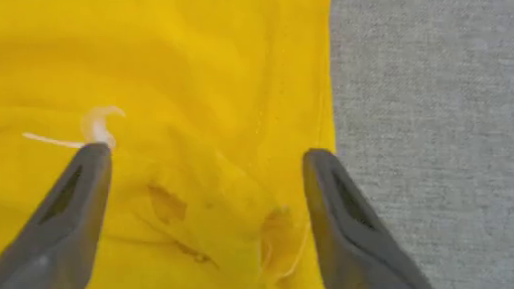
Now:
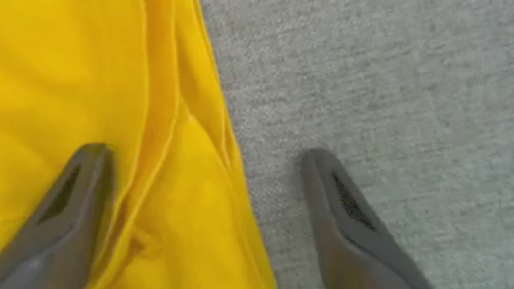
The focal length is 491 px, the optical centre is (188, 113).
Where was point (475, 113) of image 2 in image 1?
[511, 234]
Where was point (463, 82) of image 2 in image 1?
[506, 212]
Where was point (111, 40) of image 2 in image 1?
[270, 113]
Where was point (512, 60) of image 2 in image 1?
out of view
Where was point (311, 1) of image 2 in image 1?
[411, 129]
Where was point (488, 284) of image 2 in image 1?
out of view
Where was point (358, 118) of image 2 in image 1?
[431, 216]
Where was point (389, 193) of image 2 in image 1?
[444, 272]
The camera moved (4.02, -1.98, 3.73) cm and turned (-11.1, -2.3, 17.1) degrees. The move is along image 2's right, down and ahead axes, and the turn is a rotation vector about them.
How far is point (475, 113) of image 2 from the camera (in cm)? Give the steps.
In image 1: (511, 234)
Lens distortion: small
Corrected for the turn = (511, 234) rotated by (11.1, 2.3, -17.1) degrees = (544, 36)
Parallax in y = 36 − 113 = -77 px
Pixels from centre = 36 − 113 = -77 px
Depth = (focal length × move down − pixels from centre × move ahead) ÷ parallax = (491 × (-1.98) − (-77) × 3.73) ÷ (-77) = (-972.18 − (-287.21)) ÷ (-77) = -684.97 ÷ (-77) = 8.9 cm
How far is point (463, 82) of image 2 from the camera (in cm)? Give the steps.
In image 1: (506, 212)
Lens distortion: small
Corrected for the turn = (506, 212) rotated by (11.1, 2.3, -17.1) degrees = (535, 16)
Parallax in x = 535 − 463 = 72 px
Pixels from centre = 535 − 188 = 347 px
Depth = (focal length × move right − pixels from centre × move ahead) ÷ parallax = (491 × 4.02 − 347 × 3.73) ÷ 72 = (1973.82 − 1294.31) ÷ 72 = 679.51 ÷ 72 = 9.4 cm
